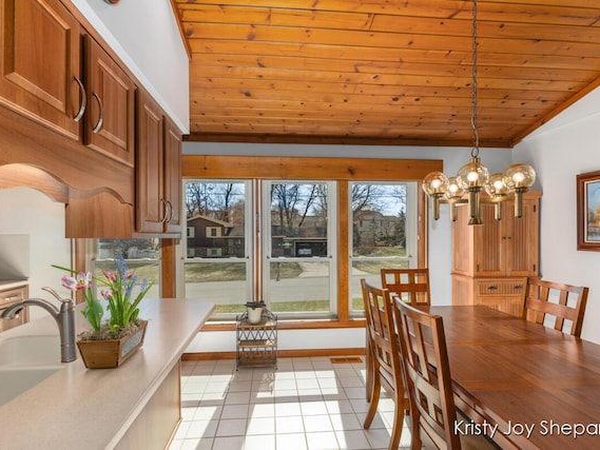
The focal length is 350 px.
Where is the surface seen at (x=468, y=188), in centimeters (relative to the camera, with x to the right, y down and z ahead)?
(97, -21, 206)

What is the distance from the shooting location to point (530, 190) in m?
3.71

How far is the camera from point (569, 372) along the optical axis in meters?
1.55

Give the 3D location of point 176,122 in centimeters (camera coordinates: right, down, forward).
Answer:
(-78, -64, 219)

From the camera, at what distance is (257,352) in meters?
3.62

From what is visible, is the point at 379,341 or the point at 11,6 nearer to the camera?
the point at 11,6

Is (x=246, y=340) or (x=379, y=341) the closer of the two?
(x=379, y=341)

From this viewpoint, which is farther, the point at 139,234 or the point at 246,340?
the point at 246,340

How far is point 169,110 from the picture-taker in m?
1.98

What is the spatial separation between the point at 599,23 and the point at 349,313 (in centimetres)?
331

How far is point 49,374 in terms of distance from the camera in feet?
4.15

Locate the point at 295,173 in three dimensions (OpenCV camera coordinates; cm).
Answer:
(-5, -56, 380)

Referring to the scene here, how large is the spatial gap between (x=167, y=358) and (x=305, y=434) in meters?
1.46

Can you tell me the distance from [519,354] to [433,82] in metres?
2.25

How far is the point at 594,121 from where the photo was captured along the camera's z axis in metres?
3.12

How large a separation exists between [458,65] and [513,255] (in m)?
1.95

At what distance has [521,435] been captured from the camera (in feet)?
3.68

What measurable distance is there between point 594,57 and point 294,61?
2.37m

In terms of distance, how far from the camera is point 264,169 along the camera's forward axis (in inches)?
148

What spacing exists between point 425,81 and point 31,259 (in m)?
3.68

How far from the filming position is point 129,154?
145 centimetres

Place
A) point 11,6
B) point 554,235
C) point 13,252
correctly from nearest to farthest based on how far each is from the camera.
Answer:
point 11,6 → point 13,252 → point 554,235

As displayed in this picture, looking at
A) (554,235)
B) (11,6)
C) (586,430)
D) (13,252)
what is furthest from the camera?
(554,235)
